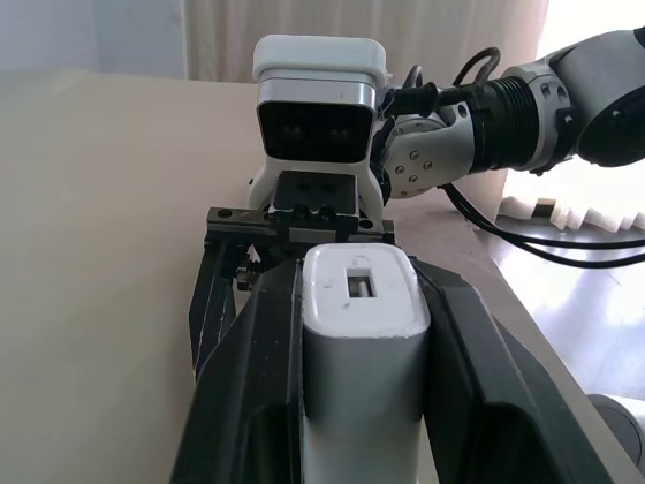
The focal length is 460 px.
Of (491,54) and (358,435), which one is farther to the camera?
(491,54)

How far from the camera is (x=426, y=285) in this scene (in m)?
0.085

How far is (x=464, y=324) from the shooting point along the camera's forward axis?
7.2 cm

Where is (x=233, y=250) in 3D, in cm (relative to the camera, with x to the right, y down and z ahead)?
(-3.9, 0.4, 20.0)

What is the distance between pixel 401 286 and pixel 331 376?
21 millimetres

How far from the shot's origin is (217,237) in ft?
0.646

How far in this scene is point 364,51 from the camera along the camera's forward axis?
0.517 ft

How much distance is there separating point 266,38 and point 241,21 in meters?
1.156

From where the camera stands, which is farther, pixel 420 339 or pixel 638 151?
pixel 638 151

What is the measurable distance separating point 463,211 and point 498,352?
289 mm

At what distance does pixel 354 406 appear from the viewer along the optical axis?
78 millimetres

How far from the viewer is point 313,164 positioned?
0.194 metres

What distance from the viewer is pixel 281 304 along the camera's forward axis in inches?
3.02

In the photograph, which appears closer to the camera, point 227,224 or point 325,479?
point 325,479

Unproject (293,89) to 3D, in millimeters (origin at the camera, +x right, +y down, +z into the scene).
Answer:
(-10, -53, 157)

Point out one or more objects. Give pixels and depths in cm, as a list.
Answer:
- small white boxy plastic charger (361,379): 7.5 cm

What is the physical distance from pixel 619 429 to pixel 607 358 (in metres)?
1.141

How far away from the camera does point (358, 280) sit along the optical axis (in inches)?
3.50
